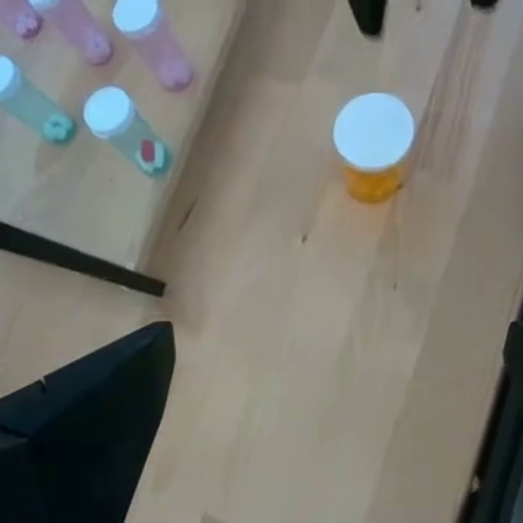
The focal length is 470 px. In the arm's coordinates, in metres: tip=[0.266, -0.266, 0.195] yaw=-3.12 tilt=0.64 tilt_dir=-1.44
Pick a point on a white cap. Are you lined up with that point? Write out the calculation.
White cap: pixel (374, 124)
Where the gripper would land if lowered straight down: (336, 382)
Gap right in the picture: about 0.025 m
Gap up in the picture: about 0.138 m
Picture right, in the arm's axes = (cos(yaw), sin(yaw)) = (cos(-3.12), sin(-3.12)) = (-1.000, -0.022)
Picture up, in the arm's axes = (-sin(yaw), cos(yaw)) = (0.022, -1.000)
Move = gap right * picture right + gap up * picture up = 0.025 * (-1.000, -0.022) + 0.138 * (0.022, -1.000) = (-0.022, -0.139) m
Goal = tip + move = (0.266, -0.266) + (-0.022, -0.139) = (0.244, -0.405) m
Distance to move = sqrt((-0.022)^2 + (-0.139)^2) = 0.141 m
Lined up (within 0.02 m)? 0.141 >= 0.02, so no
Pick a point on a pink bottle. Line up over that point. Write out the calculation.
Pink bottle: pixel (148, 29)
Where the gripper would land if lowered straight down: (336, 382)
Gap right in the picture: about -0.100 m
Gap up in the picture: about 0.188 m
Picture right, in the arm's axes = (cos(yaw), sin(yaw)) = (cos(-3.12), sin(-3.12)) = (-1.000, -0.022)
Picture up, in the arm's axes = (-sin(yaw), cos(yaw)) = (0.022, -1.000)
Move = gap right * picture right + gap up * picture up = -0.100 * (-1.000, -0.022) + 0.188 * (0.022, -1.000) = (0.104, -0.186) m
Goal = tip + move = (0.266, -0.266) + (0.104, -0.186) = (0.370, -0.452) m
Distance to move = sqrt(0.104^2 + (-0.186)^2) = 0.213 m
Already lined up (within 0.02 m)? 0.213 >= 0.02, so no
